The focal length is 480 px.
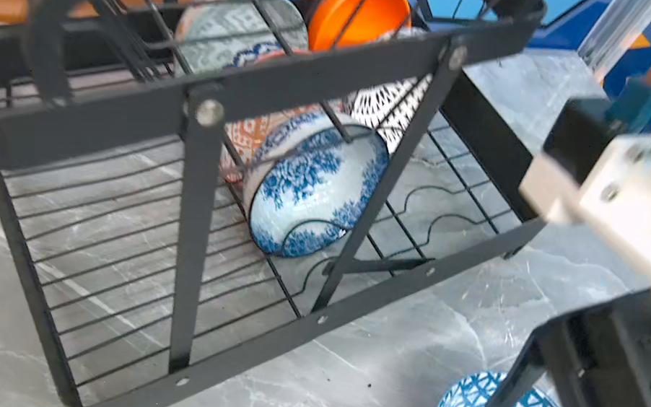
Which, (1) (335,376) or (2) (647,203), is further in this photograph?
(1) (335,376)

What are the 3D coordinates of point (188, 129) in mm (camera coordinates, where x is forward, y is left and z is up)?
(142, 38, 18)

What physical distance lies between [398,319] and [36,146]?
0.321 metres

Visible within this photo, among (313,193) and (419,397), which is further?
(313,193)

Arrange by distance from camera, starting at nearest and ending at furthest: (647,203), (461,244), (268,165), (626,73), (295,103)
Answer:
(295,103) < (647,203) < (268,165) < (461,244) < (626,73)

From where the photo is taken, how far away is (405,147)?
215mm

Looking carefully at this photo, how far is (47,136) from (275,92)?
0.199 ft

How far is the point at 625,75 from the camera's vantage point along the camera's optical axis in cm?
74.8

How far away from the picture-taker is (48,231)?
0.366 metres

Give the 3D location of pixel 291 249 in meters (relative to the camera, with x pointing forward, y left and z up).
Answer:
(0.394, 0.027, -0.037)

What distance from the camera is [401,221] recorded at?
438mm

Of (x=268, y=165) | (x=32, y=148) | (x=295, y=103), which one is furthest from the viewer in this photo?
(x=268, y=165)

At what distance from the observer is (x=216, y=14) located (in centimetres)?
38.4

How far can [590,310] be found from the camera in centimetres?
17.3

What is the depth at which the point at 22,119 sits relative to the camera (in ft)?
0.390

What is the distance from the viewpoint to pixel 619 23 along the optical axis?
732mm

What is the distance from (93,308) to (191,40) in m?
0.195

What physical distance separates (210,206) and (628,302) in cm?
15.1

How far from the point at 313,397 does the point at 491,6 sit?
258 mm

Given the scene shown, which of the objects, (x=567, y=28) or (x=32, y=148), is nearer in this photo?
(x=32, y=148)

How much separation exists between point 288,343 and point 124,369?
0.367 ft

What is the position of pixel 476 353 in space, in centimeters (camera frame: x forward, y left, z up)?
(39.7, -12.9, -12.1)

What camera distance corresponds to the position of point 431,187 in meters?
0.470
